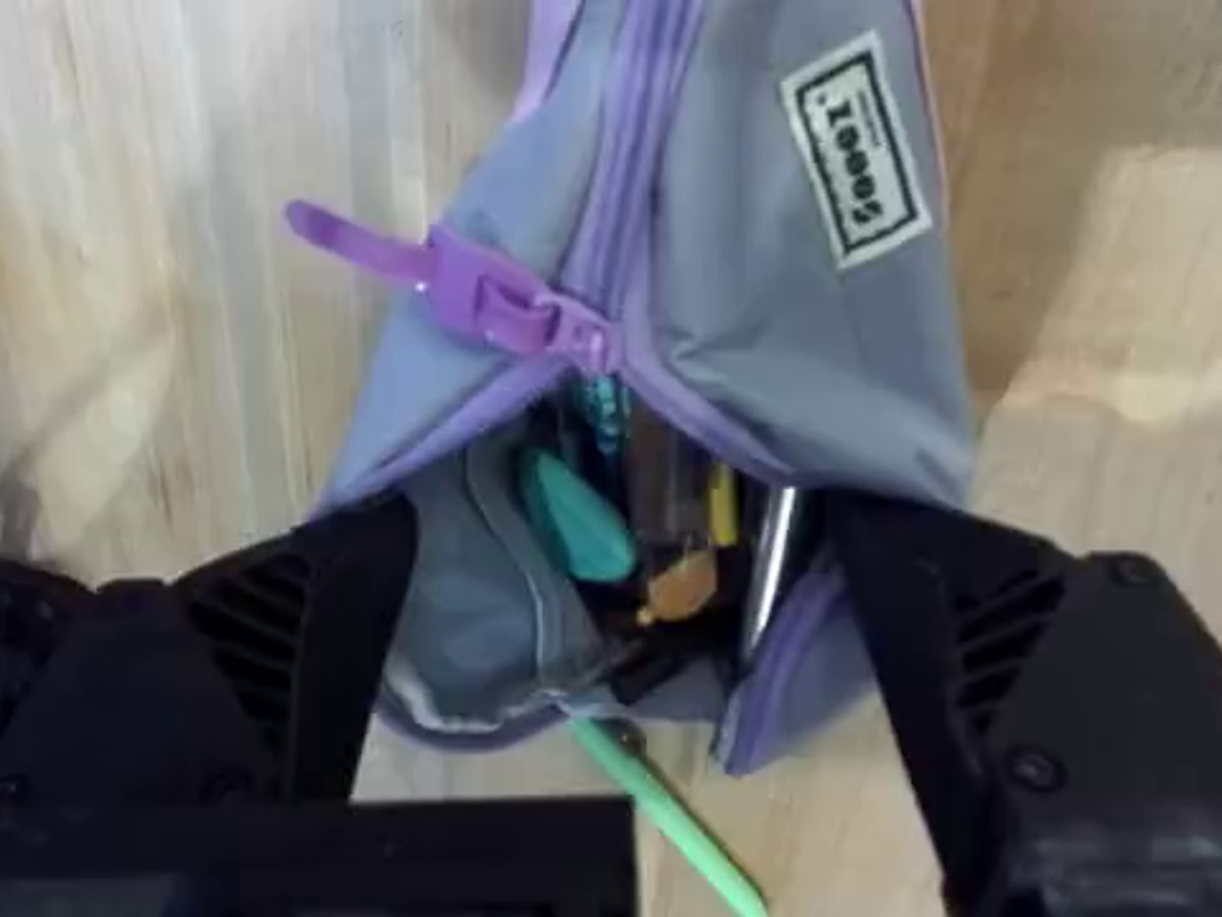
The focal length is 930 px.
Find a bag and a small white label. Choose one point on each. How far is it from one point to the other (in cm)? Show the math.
Bag: at (683, 253), depth ≈ 17.6 cm
Small white label: at (869, 207), depth ≈ 18.3 cm
Difference across the image ≈ 3.8 cm
Depth difference = 18.3 - 17.6 = 0.7 cm
Straight-line distance = √(difference across the image² + depth difference²) = √(3.8² + 0.7²) = 3.9 cm
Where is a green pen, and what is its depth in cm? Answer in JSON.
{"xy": [619, 762], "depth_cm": 32.1}
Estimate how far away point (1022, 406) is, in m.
0.233
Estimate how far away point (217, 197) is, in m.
0.275
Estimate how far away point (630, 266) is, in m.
0.175
